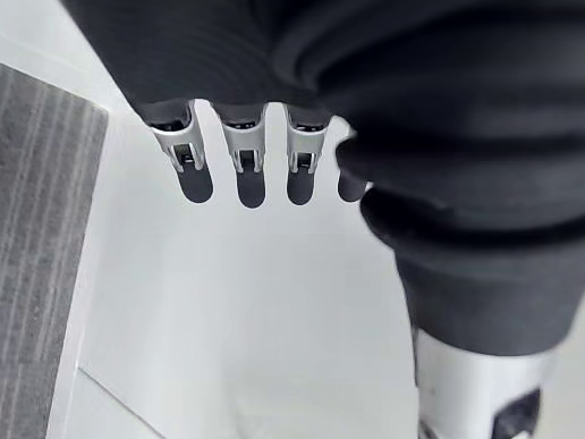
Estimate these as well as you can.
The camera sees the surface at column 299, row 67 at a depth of 6.1 cm.
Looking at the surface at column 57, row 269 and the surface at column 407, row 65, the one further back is the surface at column 57, row 269.
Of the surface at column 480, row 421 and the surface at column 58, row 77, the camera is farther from the surface at column 58, row 77.
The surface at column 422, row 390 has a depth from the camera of 7.6 cm.
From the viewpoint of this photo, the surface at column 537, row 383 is 7.3 cm away.
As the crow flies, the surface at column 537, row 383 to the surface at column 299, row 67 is 8.4 cm.
